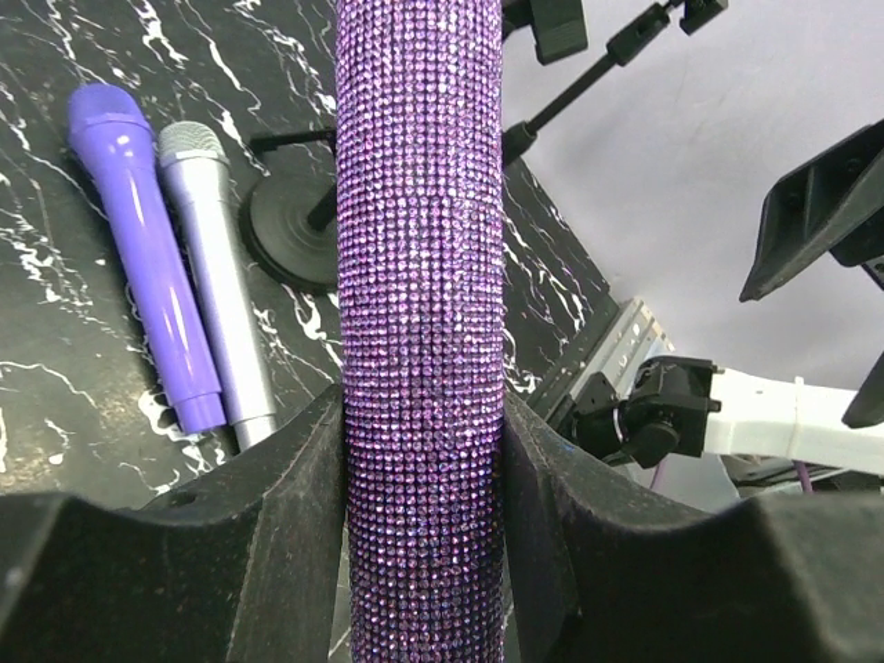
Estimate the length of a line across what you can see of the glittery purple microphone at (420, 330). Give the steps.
Physical size ~ 3.5 cm
Edges: (343, 331), (501, 330)
Size in the image = sqrt((501 - 343)**2 + (331 - 330)**2) = 158 px
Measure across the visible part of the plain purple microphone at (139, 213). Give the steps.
Physical size ~ 23.1 cm
Edges: (90, 85), (220, 424)
Size in the image = sqrt((220 - 90)**2 + (424 - 85)**2) = 363 px
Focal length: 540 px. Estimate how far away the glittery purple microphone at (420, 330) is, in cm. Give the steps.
Depth = focal length * physical size / size in the image = 540 * 3.5 / 158 = 12.0 cm
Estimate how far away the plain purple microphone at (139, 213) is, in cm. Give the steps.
Depth = focal length * physical size / size in the image = 540 * 23.1 / 363 = 34.4 cm
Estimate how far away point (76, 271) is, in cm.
33.3
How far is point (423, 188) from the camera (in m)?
0.112
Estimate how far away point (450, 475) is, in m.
0.111
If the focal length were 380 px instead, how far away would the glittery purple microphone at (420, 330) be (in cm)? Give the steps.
Depth = focal length * physical size / size in the image = 380 * 3.5 / 158 = 8.4 cm
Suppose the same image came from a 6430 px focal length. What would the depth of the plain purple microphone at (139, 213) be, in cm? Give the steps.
Depth = focal length * physical size / size in the image = 6430 * 23.1 / 363 = 409.2 cm
